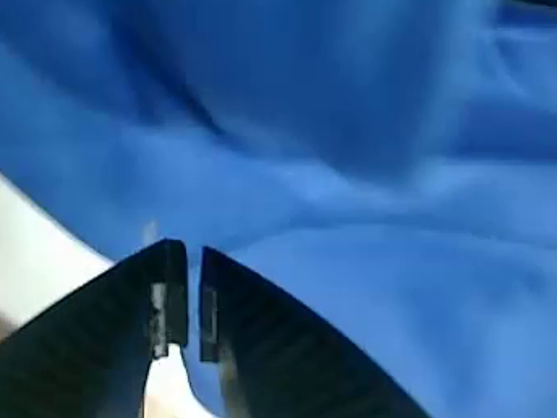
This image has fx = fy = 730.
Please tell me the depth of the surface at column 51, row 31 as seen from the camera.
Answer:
That's 13.9 cm.
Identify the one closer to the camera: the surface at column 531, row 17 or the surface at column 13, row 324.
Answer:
Going with the surface at column 531, row 17.
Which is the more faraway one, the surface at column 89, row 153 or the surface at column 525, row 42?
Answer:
Looks like the surface at column 89, row 153.
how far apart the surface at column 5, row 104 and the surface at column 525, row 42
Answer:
That's roughly 10.3 cm.
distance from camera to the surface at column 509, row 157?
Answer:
Its depth is about 14.9 cm.
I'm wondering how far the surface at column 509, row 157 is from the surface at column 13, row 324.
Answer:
Looks like 13.3 cm.
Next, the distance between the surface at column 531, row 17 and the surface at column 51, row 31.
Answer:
Close to 9.0 cm.
